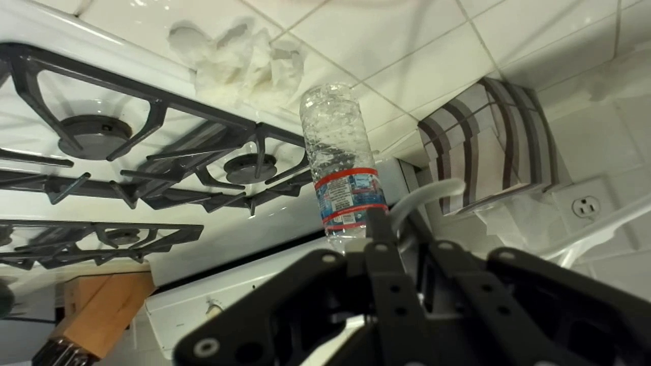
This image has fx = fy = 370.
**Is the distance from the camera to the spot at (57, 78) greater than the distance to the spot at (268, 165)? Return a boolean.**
false

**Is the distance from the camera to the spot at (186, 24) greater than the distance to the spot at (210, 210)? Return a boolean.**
false

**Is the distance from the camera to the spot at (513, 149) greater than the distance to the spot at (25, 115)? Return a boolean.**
true

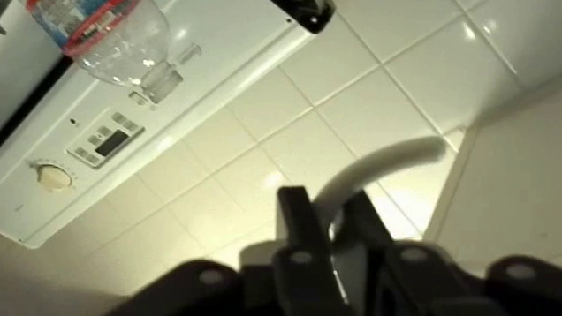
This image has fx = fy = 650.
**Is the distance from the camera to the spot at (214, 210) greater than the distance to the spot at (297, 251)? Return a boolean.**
true

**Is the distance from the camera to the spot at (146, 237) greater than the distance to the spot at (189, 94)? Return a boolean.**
true

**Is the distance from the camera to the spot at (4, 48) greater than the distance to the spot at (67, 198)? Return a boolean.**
false

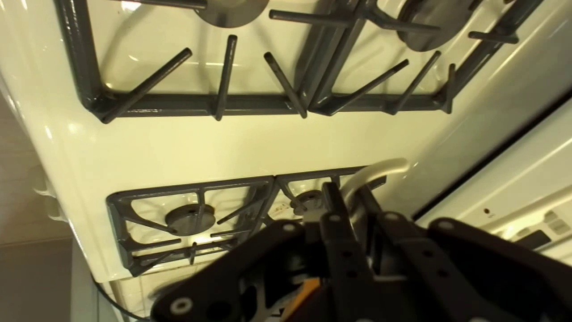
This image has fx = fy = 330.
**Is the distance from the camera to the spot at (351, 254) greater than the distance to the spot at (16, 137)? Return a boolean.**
false

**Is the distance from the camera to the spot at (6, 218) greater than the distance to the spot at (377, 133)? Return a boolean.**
true

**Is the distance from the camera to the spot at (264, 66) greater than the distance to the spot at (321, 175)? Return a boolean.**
false

